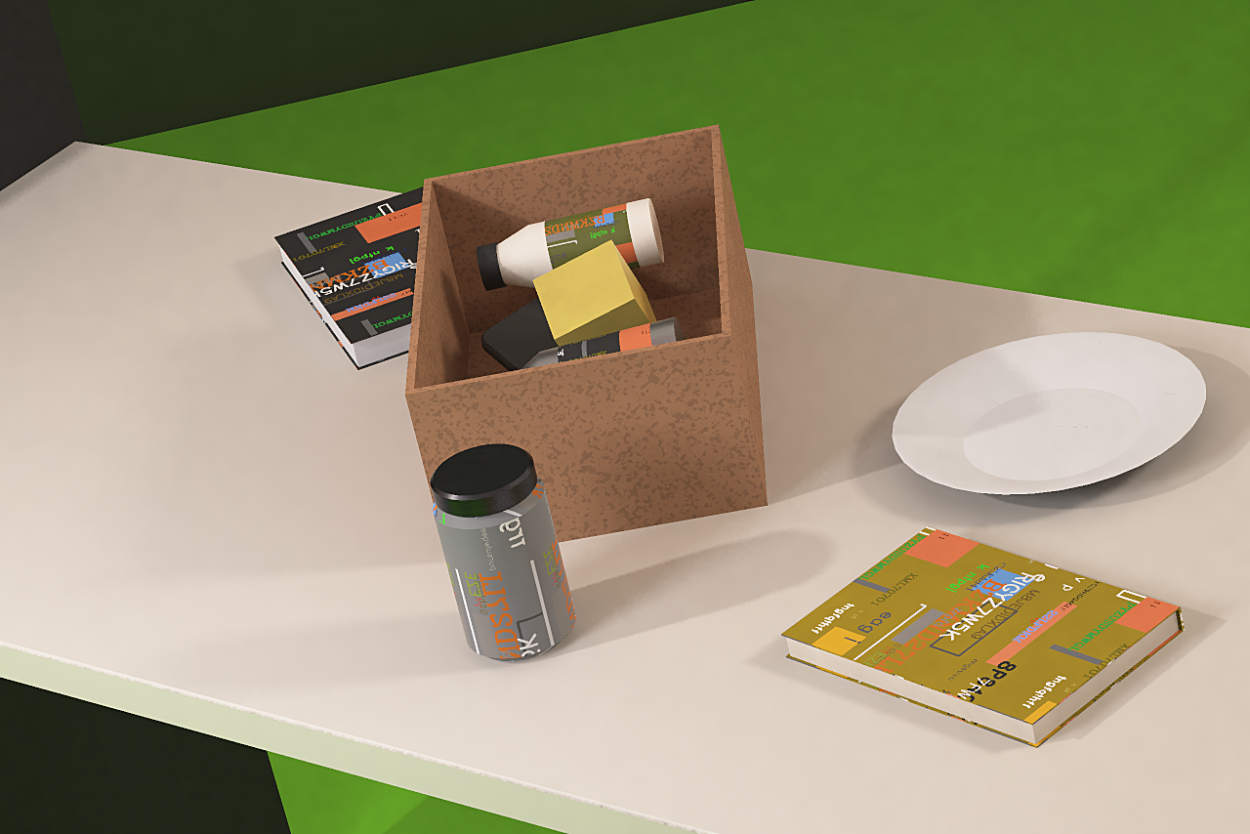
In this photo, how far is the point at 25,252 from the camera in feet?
10.01

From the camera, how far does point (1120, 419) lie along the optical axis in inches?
98.63

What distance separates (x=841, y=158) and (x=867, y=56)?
10.66 inches

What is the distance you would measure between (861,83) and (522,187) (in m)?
2.15

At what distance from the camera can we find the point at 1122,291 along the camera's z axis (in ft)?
14.00

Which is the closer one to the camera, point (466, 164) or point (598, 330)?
point (598, 330)

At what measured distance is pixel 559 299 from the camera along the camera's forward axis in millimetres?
2573

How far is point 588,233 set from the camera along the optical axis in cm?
265.7

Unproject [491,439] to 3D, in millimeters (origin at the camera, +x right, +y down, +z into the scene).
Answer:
(-81, 14, 2486)

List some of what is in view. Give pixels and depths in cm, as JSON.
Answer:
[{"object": "cube", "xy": [593, 296], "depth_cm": 256.3}, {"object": "bottle", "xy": [572, 242], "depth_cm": 265.8}]

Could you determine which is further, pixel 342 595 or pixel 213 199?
pixel 213 199

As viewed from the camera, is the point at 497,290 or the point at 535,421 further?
the point at 497,290

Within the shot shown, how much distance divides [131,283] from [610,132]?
6.381 ft

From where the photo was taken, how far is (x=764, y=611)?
2403 mm

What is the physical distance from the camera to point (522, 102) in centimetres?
499.4

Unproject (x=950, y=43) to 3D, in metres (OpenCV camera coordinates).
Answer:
(0.389, -0.446, 4.891)

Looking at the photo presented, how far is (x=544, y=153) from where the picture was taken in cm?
485.2

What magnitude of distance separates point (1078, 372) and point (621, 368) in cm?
30.0
